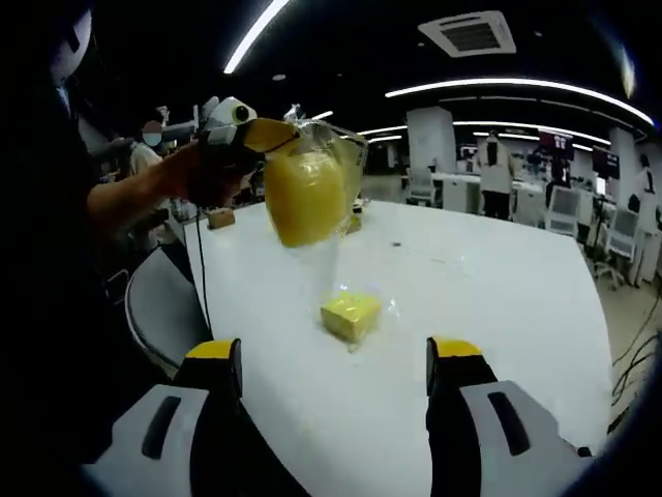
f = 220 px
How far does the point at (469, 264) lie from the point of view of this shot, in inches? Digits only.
20.5
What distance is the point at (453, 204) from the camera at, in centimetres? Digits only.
282.6
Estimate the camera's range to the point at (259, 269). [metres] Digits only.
0.650
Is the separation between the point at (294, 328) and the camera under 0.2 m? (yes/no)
no
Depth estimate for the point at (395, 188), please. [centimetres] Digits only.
503.8
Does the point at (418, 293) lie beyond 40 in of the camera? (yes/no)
no
